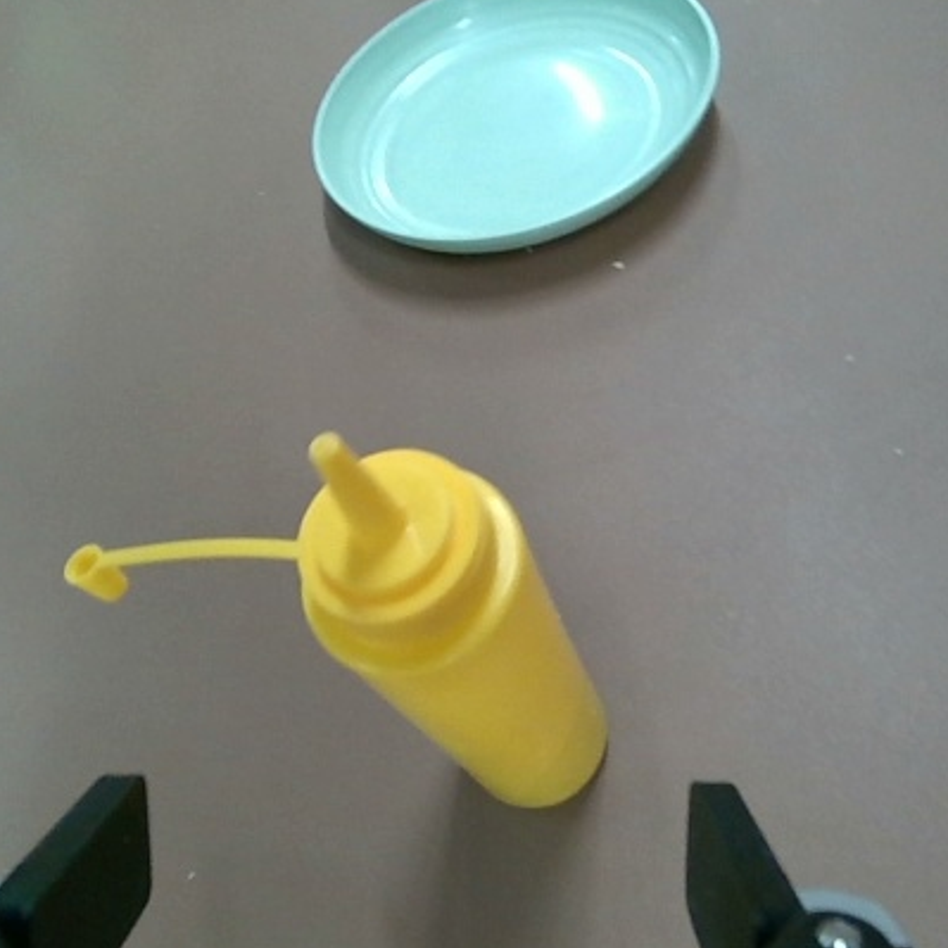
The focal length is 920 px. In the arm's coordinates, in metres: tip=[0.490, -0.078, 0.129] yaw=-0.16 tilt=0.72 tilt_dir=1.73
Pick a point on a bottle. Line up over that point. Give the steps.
Bottle: at (445, 652)
Going straight down, the gripper lands at: (569, 894)
Gap right in the picture ≈ 0.003 m
Gap up in the picture ≈ 0.028 m
Picture right, in the arm's axes = (cos(yaw), sin(yaw)) = (cos(-0.16), sin(-0.16)) = (0.987, -0.159)
Picture up, in the arm's axes = (-sin(yaw), cos(yaw)) = (0.159, 0.987)
Move = gap right · picture right + gap up · picture up = 0.003 · (0.987, -0.159) + 0.028 · (0.159, 0.987) = (0.007, 0.027) m
Goal = tip + move = (0.490, -0.078) + (0.007, 0.027) = (0.497, -0.051) m
Distance to move = √(0.007² + 0.027²) = 0.028 m
Lined up before moving (within 0.02 m)? 0.028 ≥ 0.02, so no
